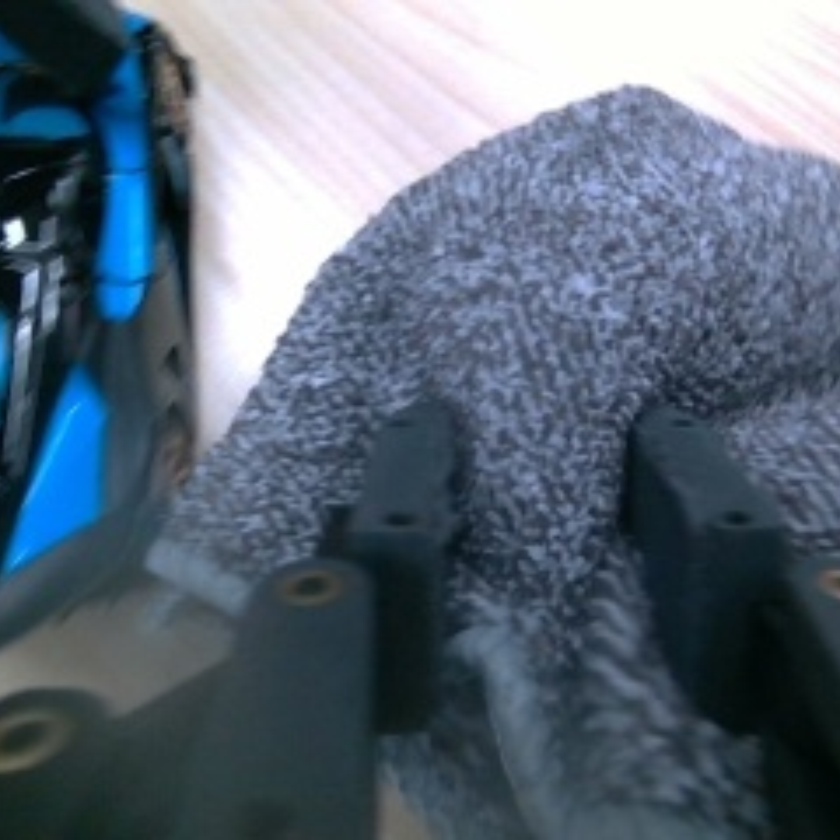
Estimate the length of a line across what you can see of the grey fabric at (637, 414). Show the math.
Actual span ≈ 8.9 cm
Opposite edges: (390, 764), (818, 158)
Span in pixels = √((818 − 390)² + (764 − 158)²) = 742 px
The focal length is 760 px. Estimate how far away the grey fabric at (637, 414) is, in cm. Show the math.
Depth = focal length × actual span / span in pixels = 760 × 8.9 / 742 = 9.1 cm
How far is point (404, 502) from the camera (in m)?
0.072
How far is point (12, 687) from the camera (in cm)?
12.9
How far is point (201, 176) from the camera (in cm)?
17.3
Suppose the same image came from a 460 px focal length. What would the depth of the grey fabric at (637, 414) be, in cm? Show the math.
Depth = focal length × actual span / span in pixels = 460 × 8.9 / 742 = 5.5 cm
